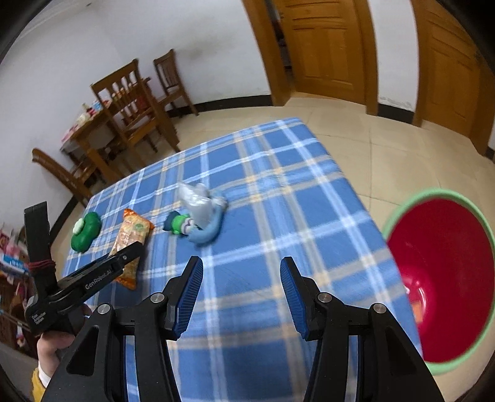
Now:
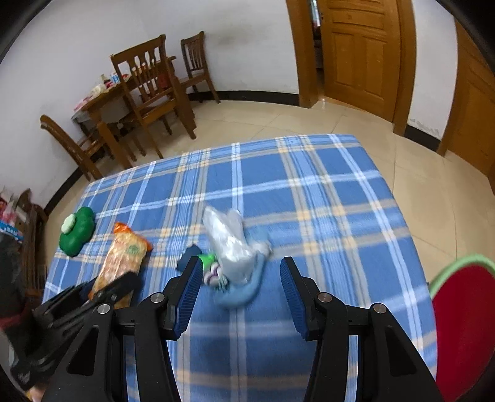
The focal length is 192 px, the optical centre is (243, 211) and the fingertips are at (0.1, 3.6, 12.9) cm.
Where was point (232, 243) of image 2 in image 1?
[195, 197]
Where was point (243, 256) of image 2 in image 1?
[202, 202]
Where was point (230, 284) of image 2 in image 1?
[200, 230]
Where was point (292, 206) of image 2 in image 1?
[243, 174]
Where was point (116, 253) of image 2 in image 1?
[125, 230]
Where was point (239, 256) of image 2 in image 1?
[199, 202]
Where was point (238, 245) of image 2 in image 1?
[199, 197]
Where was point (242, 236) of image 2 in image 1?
[204, 195]
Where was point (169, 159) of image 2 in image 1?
[154, 164]
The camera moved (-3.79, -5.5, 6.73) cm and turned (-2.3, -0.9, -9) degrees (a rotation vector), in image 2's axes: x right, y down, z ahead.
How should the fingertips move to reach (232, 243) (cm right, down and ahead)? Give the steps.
Match in image 1: (195, 197)
Lens distortion: small
With the camera's turn undone = (195, 197) rotated by (2.3, 0.9, 9) degrees = (201, 182)
Shift in y = 182 - 243 = -61 px
Pixels from centre = 182 - 211 = -29 px
Depth = (focal length * move down - pixels from centre * move ahead) / shift = (192 * (-5.5) - (-29) * 6.73) / (-61) = (-1056 - (-195.17)) / (-61) = -860.83 / (-61) = 14.1 cm
Right of the camera = (x - centre x) * depth / focal length = (232 - 243) * 14.1 / 192 = -0.8 cm
Down from the camera = (y - centre y) * depth / focal length = (243 - 211) * 14.1 / 192 = 2.4 cm
Offset = (right, down, depth) - fingertips = (-0.8, 2.4, 14.1) - (0.1, 3.6, 12.9) = (-0.9, -1.2, 1.2) cm
Between the fingers? no
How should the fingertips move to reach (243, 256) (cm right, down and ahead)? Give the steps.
Match in image 1: (202, 202)
Lens distortion: small
With the camera's turn undone = (202, 202) rotated by (2.3, 0.9, 9) degrees = (208, 188)
Shift in y = 188 - 256 = -68 px
Pixels from centre = 188 - 211 = -23 px
Depth = (focal length * move down - pixels from centre * move ahead) / shift = (192 * (-5.5) - (-23) * 6.73) / (-68) = (-1056 - (-154.79)) / (-68) = -901.21 / (-68) = 13.3 cm
Right of the camera = (x - centre x) * depth / focal length = (243 - 243) * 13.3 / 192 = 0.0 cm
Down from the camera = (y - centre y) * depth / focal length = (256 - 211) * 13.3 / 192 = 3.1 cm
Offset = (right, down, depth) - fingertips = (0.0, 3.1, 13.3) - (0.1, 3.6, 12.9) = (-0.1, -0.5, 0.4) cm
Between the fingers? yes
